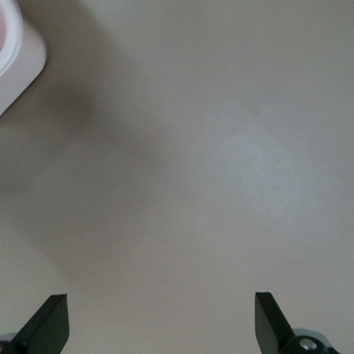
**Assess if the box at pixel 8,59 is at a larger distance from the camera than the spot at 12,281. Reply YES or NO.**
NO.

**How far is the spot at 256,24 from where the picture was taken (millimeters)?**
480 millimeters.

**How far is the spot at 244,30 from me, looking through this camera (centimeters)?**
48.2 centimeters.

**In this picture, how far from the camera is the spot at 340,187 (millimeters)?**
509 millimeters.

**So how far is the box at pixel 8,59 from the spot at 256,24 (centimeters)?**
34.7 centimeters.

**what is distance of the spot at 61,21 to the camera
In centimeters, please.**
49.1 centimeters.

